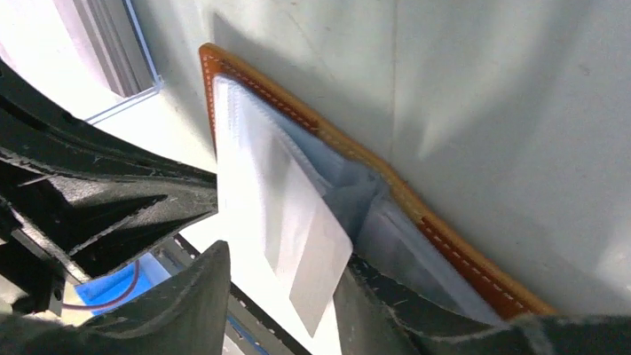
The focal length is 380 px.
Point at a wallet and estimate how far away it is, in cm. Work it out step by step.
Pixel: (405, 240)
Edge pixels: (341, 225), (388, 165)
Size in pixels = sqrt((388 - 341)**2 + (225 - 165)**2) = 76 px
Actual size ~ 2.3 cm
Depth = focal length * actual size / size in pixels = 380 * 2.3 / 76 = 11.5 cm
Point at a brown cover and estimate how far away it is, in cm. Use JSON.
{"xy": [509, 298], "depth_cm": 10.1}
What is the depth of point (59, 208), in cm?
16.5
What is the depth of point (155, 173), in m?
0.172
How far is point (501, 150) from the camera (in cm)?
8.7
